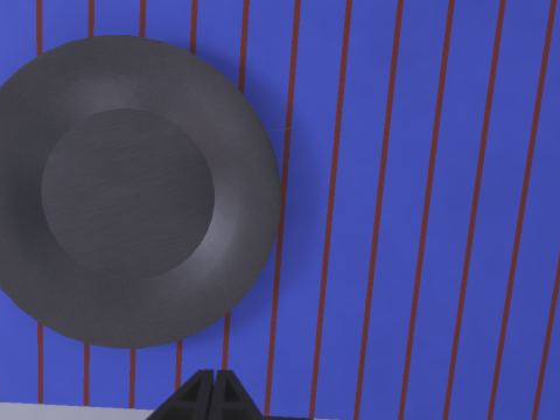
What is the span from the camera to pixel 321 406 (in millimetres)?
391

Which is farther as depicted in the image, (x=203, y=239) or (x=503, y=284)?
(x=503, y=284)

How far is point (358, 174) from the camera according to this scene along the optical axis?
0.364 meters

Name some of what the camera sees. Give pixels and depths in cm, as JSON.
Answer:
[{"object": "plate", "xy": [121, 191], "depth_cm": 34.8}]

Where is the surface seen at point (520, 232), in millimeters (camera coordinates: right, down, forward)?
(173, 17, 381)

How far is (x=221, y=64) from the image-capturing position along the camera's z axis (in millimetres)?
344

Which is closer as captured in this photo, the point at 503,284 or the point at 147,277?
the point at 147,277

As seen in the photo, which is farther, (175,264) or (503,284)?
(503,284)

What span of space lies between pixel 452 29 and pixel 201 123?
0.595ft

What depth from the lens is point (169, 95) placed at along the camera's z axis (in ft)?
1.099

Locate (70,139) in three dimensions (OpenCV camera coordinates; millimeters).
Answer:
(-144, -49, 340)

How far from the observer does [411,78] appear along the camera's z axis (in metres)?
0.357

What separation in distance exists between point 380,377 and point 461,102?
21.0cm

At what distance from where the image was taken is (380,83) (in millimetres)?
355

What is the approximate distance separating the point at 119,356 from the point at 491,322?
0.279 meters

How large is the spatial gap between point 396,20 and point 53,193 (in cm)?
26.3

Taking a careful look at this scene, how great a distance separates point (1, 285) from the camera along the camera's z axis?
1.101ft

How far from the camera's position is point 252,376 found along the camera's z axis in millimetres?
383
